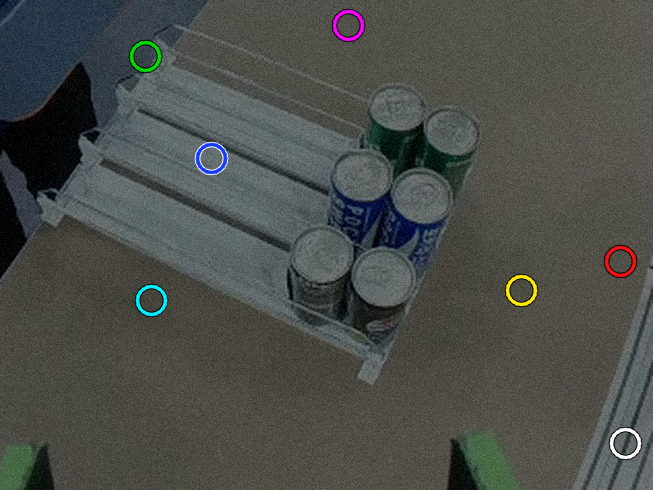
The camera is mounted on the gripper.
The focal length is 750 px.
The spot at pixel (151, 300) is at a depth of 28.0 inches.
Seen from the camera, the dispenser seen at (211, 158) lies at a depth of 30.4 inches.
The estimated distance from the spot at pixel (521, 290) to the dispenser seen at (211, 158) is 13.7 inches.
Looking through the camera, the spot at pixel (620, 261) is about 29.8 inches away.
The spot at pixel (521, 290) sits 29.1 inches from the camera.
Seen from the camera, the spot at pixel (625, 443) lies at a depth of 32.0 inches.
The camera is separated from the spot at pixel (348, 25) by 34.0 inches.
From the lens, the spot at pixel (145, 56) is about 77.0 inches away.
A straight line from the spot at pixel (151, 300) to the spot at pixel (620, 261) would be 19.3 inches long.
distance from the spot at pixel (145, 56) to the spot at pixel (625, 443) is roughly 63.3 inches
